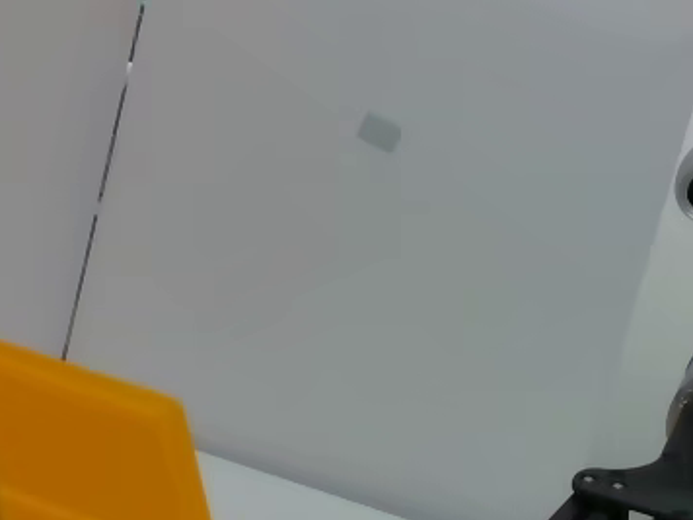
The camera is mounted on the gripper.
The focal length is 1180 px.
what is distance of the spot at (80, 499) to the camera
495 mm
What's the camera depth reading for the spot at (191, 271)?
890 mm
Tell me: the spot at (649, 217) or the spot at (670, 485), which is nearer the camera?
The spot at (670, 485)
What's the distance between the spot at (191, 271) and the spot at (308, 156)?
124 mm
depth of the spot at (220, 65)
882 mm
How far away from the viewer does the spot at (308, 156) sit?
870 mm
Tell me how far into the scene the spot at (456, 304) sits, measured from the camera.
850 mm
